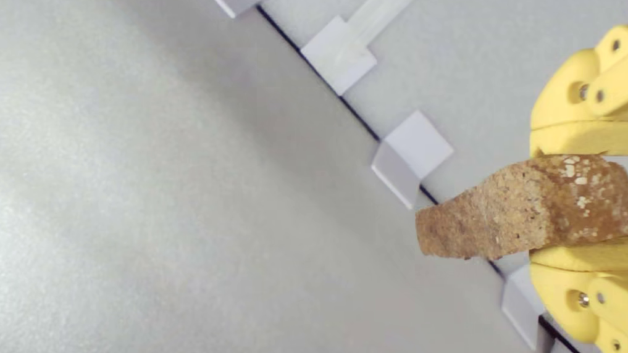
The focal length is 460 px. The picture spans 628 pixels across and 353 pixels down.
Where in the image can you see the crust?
[531,215]

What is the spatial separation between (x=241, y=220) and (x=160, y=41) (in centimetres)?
18.8

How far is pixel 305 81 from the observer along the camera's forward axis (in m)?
0.530

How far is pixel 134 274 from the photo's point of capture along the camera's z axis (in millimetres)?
369

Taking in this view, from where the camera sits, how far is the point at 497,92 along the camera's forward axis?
1.863 feet

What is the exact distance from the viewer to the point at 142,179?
0.392 meters

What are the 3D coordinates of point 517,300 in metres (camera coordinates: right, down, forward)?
(0.239, 0.147, 0.558)

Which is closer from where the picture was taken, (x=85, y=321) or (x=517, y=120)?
(x=85, y=321)

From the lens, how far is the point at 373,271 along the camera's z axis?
0.468 m

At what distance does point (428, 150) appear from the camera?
22.38 inches

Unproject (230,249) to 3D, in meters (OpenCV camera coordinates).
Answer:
(-0.075, 0.066, 0.410)

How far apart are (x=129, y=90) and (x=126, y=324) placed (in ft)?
0.667

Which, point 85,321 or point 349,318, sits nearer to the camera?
point 85,321

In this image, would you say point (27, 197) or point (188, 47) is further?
point (188, 47)

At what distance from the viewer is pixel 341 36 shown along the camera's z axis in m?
0.545

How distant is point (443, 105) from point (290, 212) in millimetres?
242

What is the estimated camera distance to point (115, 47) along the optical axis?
0.415 m

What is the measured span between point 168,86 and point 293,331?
25.4 cm
